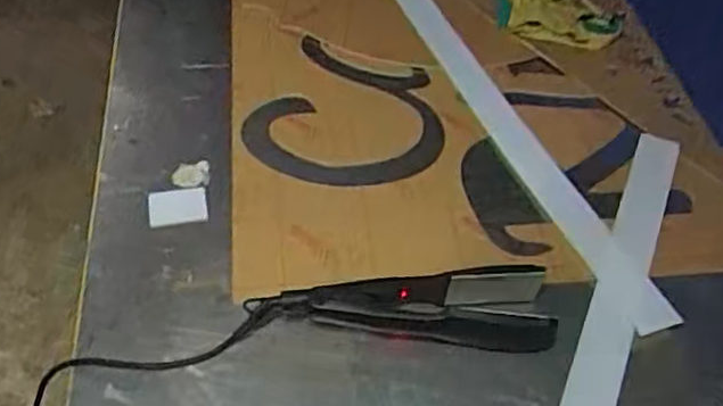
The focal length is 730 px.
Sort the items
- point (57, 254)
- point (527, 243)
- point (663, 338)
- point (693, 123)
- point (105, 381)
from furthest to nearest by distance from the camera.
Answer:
point (57, 254)
point (693, 123)
point (527, 243)
point (663, 338)
point (105, 381)

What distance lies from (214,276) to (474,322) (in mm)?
290

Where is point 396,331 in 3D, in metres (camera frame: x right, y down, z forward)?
(0.036, 0.133, 0.752)

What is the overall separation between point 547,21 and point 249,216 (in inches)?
24.14

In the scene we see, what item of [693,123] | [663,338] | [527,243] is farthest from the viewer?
[693,123]

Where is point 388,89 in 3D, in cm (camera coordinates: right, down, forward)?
(4.1, -16.9, 109.2)

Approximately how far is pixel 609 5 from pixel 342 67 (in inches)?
17.39

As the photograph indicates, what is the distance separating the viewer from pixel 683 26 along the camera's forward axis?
1.135m

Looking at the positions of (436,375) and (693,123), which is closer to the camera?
(436,375)

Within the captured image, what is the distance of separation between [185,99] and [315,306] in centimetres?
40.5

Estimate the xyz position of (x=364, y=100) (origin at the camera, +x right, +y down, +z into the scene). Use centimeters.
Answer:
(0.5, -14.3, 103.0)

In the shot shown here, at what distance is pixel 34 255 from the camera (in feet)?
5.705

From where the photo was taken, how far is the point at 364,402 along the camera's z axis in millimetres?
720

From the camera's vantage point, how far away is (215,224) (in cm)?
84.7

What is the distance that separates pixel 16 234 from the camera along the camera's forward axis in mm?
1768

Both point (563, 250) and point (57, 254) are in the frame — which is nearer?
point (563, 250)

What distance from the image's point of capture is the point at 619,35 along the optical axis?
3.768ft

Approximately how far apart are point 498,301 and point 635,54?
563 millimetres

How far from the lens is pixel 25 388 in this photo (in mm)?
1558

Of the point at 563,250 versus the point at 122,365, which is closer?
the point at 122,365

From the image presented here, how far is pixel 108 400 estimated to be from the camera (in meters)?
0.699

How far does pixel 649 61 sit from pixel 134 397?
2.891 ft

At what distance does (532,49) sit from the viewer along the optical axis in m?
1.128
